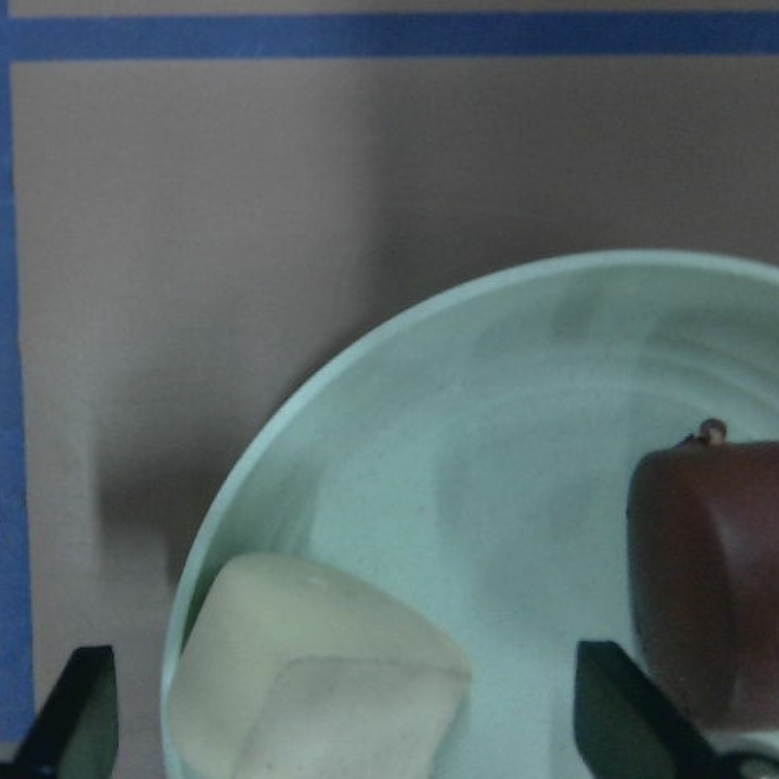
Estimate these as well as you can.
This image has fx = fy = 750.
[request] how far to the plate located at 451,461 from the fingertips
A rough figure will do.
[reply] That's about 0.05 metres.
